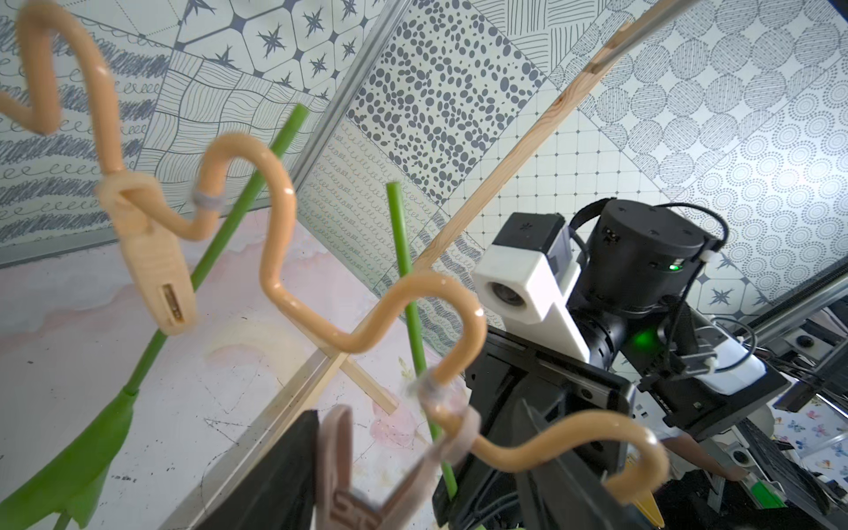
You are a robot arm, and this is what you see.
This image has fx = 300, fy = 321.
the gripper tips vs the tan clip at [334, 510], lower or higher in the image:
higher
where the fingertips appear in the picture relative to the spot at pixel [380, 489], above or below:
above
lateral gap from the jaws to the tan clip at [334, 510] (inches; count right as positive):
-0.9
